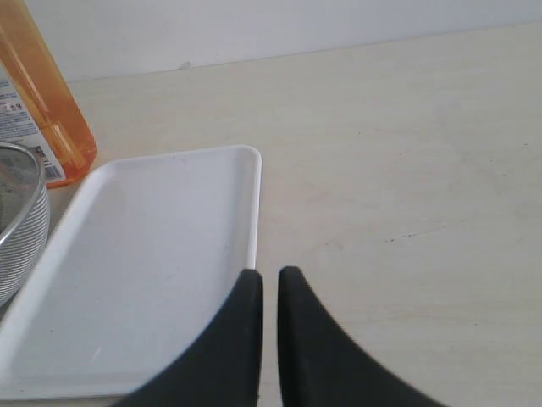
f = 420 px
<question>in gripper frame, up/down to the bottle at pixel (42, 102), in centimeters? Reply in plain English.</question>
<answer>The up/down move of the end effector in its own frame that lines it up with the bottle at pixel (42, 102) is 0.4 cm up.</answer>
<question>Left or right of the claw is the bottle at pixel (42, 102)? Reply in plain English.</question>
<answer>To reach the bottle at pixel (42, 102), the hand has to go left.</answer>
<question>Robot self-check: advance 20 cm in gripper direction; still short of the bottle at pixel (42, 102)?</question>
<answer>yes</answer>
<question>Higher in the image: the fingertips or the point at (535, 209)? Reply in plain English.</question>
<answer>The point at (535, 209) is higher in the image.</answer>
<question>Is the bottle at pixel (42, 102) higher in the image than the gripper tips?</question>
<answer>Yes.</answer>
